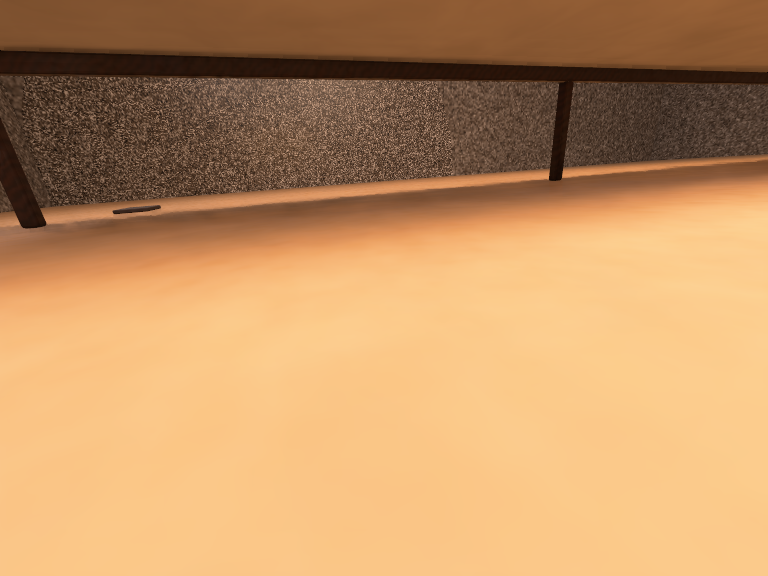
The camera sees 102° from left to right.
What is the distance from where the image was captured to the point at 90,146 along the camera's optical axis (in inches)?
179.08

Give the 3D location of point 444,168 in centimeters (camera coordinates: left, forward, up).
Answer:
(-122.0, 627.0, 240.9)

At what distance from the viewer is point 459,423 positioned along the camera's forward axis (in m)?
0.170

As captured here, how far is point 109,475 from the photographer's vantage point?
0.153 metres

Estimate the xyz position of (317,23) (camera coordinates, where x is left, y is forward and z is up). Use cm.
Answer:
(26.1, 121.9, 103.6)

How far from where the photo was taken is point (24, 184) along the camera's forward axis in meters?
1.424

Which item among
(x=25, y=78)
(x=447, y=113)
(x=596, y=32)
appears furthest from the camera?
(x=447, y=113)

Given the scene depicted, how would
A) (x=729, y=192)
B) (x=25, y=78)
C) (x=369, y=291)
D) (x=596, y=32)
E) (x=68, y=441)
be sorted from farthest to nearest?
(x=25, y=78), (x=596, y=32), (x=729, y=192), (x=369, y=291), (x=68, y=441)

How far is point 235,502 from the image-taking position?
136 millimetres

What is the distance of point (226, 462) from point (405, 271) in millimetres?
321

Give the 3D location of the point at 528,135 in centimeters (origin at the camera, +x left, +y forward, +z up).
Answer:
(-306.7, 660.1, 323.7)

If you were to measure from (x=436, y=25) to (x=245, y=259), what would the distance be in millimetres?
1367

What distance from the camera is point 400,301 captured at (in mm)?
336

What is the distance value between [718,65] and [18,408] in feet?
12.218

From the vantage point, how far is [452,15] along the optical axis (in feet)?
4.039

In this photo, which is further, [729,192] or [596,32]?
[596,32]

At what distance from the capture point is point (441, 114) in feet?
19.427

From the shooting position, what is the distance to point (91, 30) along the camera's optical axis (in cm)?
115.2

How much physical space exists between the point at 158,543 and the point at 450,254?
0.460 m

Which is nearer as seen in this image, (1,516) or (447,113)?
(1,516)

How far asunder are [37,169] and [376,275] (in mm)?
6580

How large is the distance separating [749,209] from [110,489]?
44.91 inches
